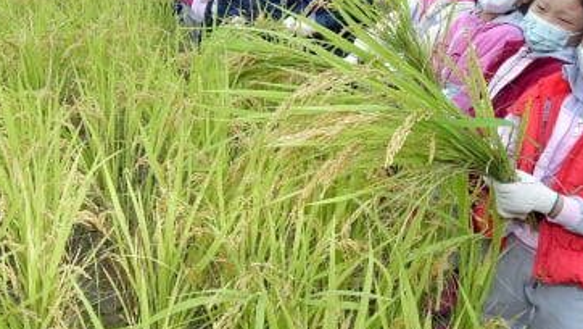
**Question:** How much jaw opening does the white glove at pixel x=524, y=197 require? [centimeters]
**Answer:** approximately 9 centimeters

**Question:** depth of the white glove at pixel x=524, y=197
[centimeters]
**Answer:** approximately 128 centimeters

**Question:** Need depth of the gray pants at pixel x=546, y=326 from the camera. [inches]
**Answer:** approximately 58 inches

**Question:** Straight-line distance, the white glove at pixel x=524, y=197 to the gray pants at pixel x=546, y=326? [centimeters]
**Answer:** approximately 38 centimeters

